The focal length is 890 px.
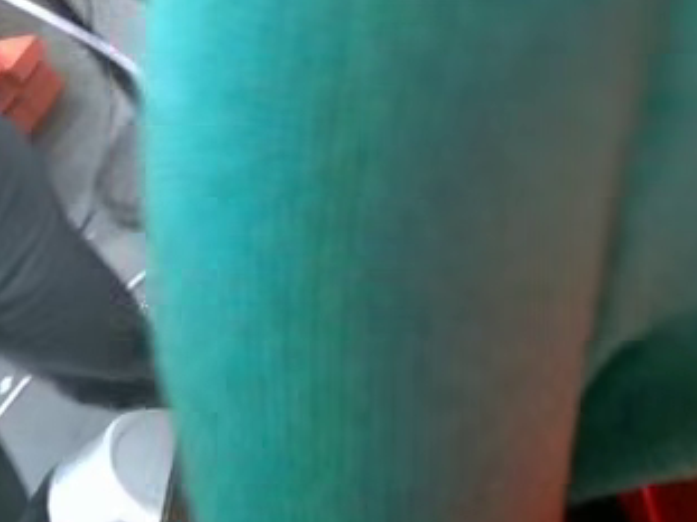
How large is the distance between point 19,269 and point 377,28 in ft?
2.722

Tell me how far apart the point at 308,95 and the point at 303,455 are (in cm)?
2.2

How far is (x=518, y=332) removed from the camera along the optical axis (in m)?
0.060

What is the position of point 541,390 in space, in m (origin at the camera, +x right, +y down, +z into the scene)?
(0.013, 0.009, 0.061)

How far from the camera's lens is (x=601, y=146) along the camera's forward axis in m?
0.067

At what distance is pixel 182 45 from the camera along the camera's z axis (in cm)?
6.3

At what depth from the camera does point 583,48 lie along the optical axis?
0.212 feet

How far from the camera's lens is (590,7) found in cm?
6.4

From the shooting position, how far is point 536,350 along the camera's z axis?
0.060 meters

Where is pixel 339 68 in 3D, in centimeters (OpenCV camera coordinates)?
(-0.1, -1.2, 5.2)

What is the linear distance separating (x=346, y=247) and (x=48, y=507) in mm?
452

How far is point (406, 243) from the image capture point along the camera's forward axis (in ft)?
0.179

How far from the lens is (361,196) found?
5.4 cm

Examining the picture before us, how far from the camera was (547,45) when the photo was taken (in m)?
0.064

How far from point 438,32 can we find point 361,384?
0.022 m

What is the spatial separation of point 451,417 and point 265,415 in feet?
0.039

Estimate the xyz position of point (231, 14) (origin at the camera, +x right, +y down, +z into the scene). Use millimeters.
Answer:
(-8, -17, 59)
